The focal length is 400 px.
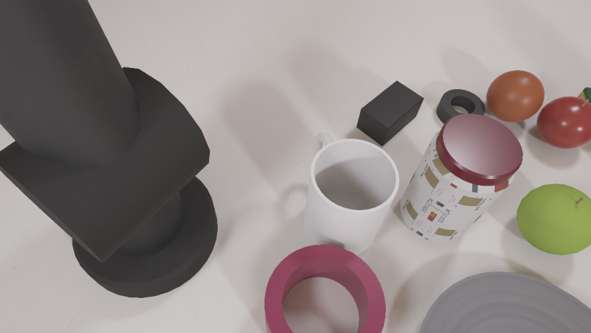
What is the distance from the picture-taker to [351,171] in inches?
16.88

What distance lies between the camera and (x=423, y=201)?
0.396 metres

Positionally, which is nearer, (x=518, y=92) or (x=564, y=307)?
(x=564, y=307)

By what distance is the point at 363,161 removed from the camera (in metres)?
0.409

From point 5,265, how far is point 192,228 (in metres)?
0.193

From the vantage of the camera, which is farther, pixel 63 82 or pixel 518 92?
pixel 518 92

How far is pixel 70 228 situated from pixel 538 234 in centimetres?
41.7

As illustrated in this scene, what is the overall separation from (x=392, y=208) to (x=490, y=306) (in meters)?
0.137

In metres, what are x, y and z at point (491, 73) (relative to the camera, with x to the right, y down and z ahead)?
(0.290, -0.138, 0.598)

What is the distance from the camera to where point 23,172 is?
253 millimetres

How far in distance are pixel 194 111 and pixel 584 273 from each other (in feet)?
1.598

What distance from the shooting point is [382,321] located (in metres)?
0.344

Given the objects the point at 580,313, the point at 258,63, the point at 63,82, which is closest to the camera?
the point at 63,82

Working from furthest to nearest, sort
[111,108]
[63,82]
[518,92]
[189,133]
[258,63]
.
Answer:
1. [258,63]
2. [518,92]
3. [189,133]
4. [111,108]
5. [63,82]

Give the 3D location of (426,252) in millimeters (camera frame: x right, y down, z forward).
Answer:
(140, 92, 433)

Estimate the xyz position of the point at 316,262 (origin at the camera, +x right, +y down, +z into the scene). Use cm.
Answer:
(1.9, 9.0, 37.7)

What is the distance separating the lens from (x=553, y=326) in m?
0.387

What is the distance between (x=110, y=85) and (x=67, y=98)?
28 millimetres

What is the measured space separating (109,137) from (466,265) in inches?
14.37

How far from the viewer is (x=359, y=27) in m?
0.645

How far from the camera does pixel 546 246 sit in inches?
16.05

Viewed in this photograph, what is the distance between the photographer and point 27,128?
237mm
